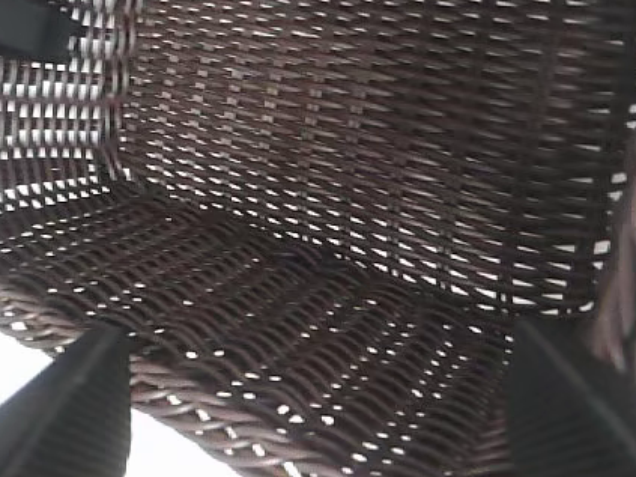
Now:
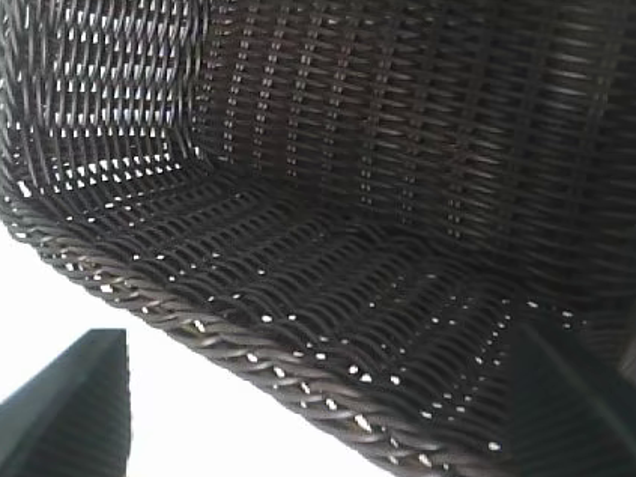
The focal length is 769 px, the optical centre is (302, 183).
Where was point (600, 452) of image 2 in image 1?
on the gripper
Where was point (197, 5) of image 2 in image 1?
[123, 17]
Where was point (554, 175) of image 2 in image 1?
[493, 192]
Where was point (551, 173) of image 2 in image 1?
[490, 190]
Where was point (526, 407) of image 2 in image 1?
on the gripper
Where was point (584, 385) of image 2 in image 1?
on the gripper
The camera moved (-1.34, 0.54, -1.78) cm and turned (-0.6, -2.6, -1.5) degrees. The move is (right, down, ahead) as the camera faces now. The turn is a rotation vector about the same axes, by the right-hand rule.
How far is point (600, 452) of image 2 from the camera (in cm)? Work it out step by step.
Same point in image 1: it moves with the camera, so can't triangulate
Depth by eye ≈ 8.9 cm
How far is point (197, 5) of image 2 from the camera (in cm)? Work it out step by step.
Same point in image 1: (123, 17)
Lens distortion: small
Without the rotation = (123, 17) rotated by (0.6, 2.6, 1.5) degrees = (164, 6)
Parallax in x = 164 - 197 = -33 px
Pixels from centre = 164 - 302 = -138 px
Depth = (focal length · move right - pixels from centre · move ahead) / parallax = (769 · (-1.34) - (-138) · (-1.78)) / (-33) = (-1030.46 - 245.64) / (-33) = -1276.1 / (-33) = 38.7 cm
